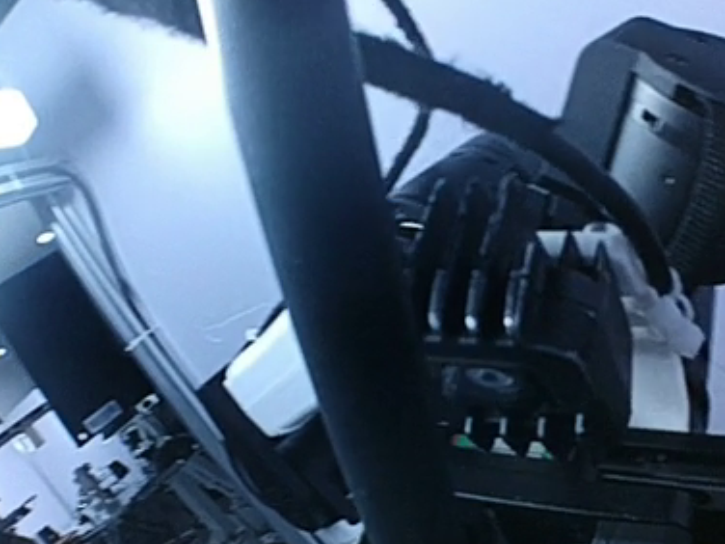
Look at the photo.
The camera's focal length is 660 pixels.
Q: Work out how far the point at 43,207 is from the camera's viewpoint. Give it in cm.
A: 66.6 cm
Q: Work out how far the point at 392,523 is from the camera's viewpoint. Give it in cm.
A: 6.4 cm
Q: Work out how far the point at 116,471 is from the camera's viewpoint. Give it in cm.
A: 356.4 cm
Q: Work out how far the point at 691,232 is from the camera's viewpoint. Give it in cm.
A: 15.8 cm
